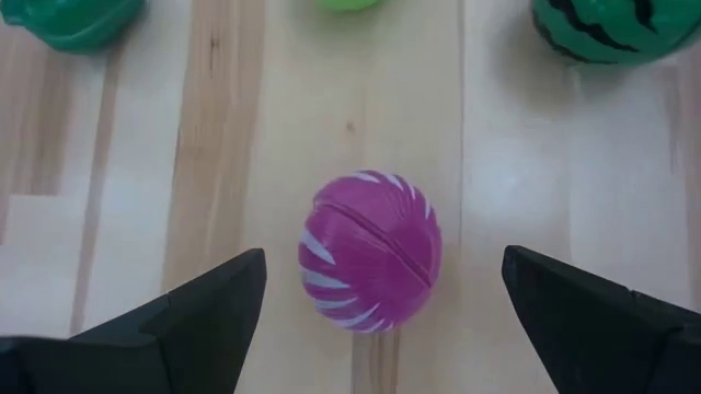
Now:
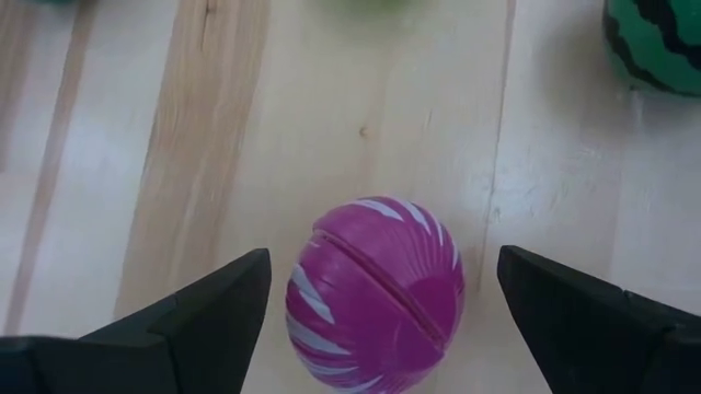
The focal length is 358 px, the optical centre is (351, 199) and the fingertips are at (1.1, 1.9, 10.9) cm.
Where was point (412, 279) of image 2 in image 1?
[393, 226]
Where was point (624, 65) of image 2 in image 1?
[550, 45]
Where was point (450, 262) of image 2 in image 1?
[423, 212]
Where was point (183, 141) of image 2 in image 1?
[203, 153]
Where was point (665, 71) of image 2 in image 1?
[578, 46]
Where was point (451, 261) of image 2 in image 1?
[424, 212]
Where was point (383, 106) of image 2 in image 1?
[365, 104]
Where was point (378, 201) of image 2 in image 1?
[363, 173]
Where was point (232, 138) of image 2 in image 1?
[243, 145]
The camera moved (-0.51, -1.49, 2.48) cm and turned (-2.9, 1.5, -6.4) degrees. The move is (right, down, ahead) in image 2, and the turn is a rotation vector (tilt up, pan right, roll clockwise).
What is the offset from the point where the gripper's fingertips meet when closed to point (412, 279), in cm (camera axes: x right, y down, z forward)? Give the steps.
In image 1: (393, 226)
Lens distortion: small
Corrected for the turn = (393, 226) rotated by (2.9, -1.5, 6.4) degrees = (381, 212)
Shift in y = 212 - 279 = -67 px
Pixels from centre = 212 - 199 = 13 px
Depth = (focal length · move down - pixels from centre · move ahead) / shift = (358 · (-1.49) - 13 · 2.48) / (-67) = (-533.42 - 32.24) / (-67) = -565.66 / (-67) = 8.4 cm
Right of the camera = (x - centre x) · depth / focal length = (412 - 351) · 8.4 / 358 = 1.4 cm
Down from the camera = (y - centre y) · depth / focal length = (279 - 199) · 8.4 / 358 = 1.9 cm
Offset = (right, down, depth) - fingertips = (1.4, 1.9, 8.4) - (1.1, 1.9, 10.9) = (0.3, 0.0, -2.5) cm
Is that point where the fingertips would close? yes
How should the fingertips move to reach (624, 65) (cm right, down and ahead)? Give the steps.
In image 1: (550, 45)
Lens distortion: small
Corrected for the turn = (550, 45) rotated by (2.9, -1.5, 6.4) degrees = (559, 49)
Shift in x = 559 - 624 = -65 px
Pixels from centre = 559 - 351 = 208 px
Depth = (focal length · move right - pixels from centre · move ahead) / shift = (358 · (-0.51) - 208 · 2.48) / (-65) = (-182.58 - 515.84) / (-65) = -698.42 / (-65) = 10.7 cm
Right of the camera ≈ 8.3 cm
Down from the camera ≈ -4.1 cm
Offset = (right, down, depth) - fingertips = (8.3, -4.1, 10.7) - (1.1, 1.9, 10.9) = (7.2, -6.0, -0.2) cm
Is that point where the fingertips would close? no
